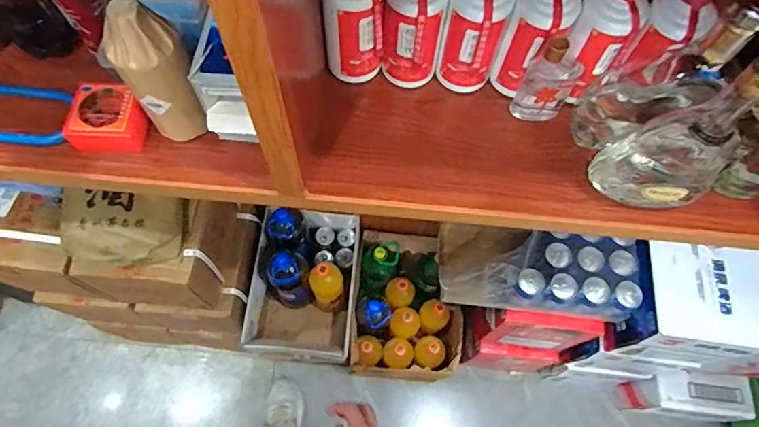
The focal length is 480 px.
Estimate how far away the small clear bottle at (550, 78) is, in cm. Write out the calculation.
Endpoints: (567, 38), (519, 120)
Physical span ≈ 12.0 cm
Apparent span = √((567 − 519)² + (120 − 38)²) = 95 px
Distance = focal length × physical span ÷ apparent span = 480 × 12.0 ÷ 95 = 60.6 cm
